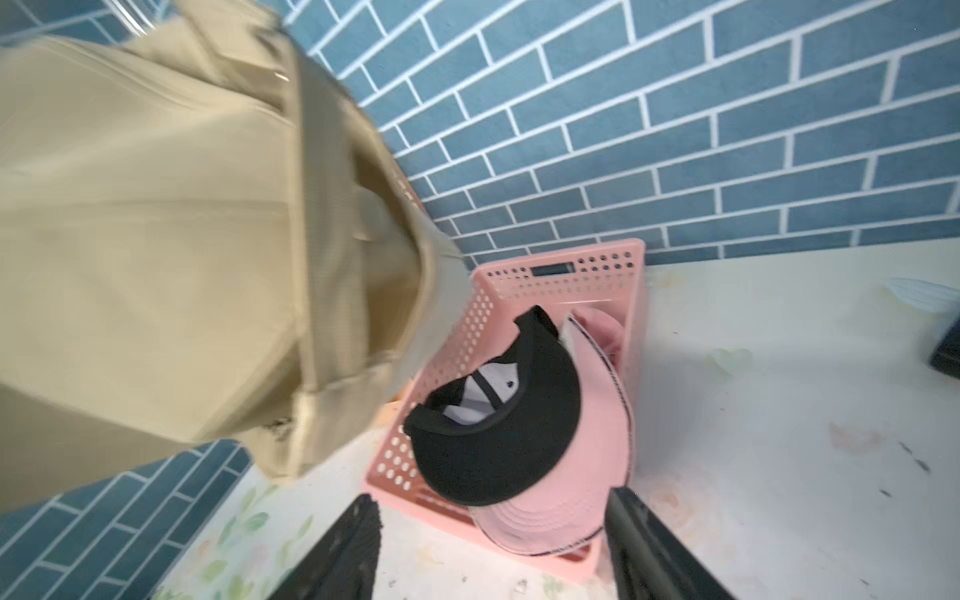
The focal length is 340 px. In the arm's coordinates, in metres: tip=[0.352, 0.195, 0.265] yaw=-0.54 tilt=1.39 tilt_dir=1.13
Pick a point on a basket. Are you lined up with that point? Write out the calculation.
Basket: at (571, 270)
Going straight down, the gripper lands: below the image
Gap right in the image ≈ 0.037 m
Gap up in the image ≈ 0.376 m
Image right, in the arm's axes = (cos(yaw), sin(yaw)) = (cos(-0.54), sin(-0.54)) = (0.858, -0.514)
Image up, in the arm's axes = (-sin(yaw), cos(yaw)) = (0.514, 0.858)
Move = gap right · image right + gap up · image up = 0.037 · (0.858, -0.514) + 0.376 · (0.514, 0.858) = (0.225, 0.304) m
Goal = tip + move = (0.352, 0.195) + (0.225, 0.304) = (0.577, 0.499) m
Length of the move = √(0.225² + 0.304²) = 0.378 m
Lined up (within 0.02 m)? 0.378 ≥ 0.02, so no
